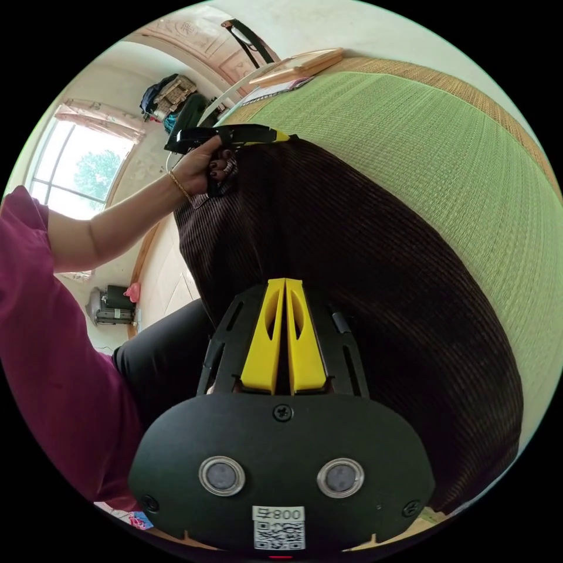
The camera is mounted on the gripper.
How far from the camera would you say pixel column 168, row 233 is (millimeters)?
2369 millimeters

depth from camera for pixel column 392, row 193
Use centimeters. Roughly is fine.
21 centimeters

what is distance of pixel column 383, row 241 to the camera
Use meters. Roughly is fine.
0.18 meters

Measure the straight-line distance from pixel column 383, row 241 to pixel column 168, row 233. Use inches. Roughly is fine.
125 inches

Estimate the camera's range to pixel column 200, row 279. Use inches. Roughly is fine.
12 inches

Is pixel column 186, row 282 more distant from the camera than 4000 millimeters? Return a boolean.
false

